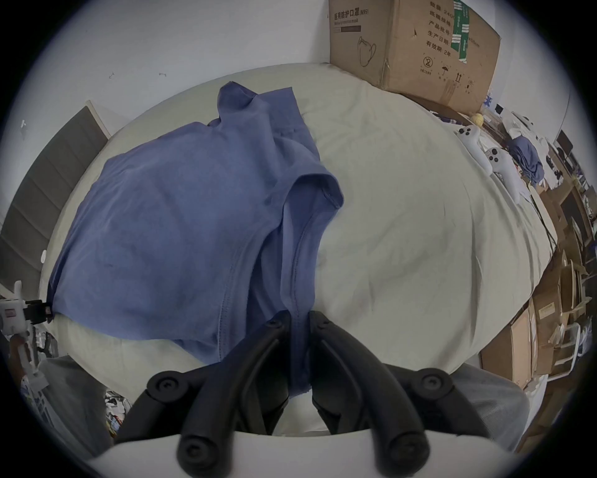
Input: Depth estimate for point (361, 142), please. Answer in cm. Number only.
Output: 20.8
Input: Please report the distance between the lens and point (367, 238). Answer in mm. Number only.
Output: 146
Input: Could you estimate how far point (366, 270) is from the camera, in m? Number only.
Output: 0.134
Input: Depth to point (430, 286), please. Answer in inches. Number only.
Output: 4.8
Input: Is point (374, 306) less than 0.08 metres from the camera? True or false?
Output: false
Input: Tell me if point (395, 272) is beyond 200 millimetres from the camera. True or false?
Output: false
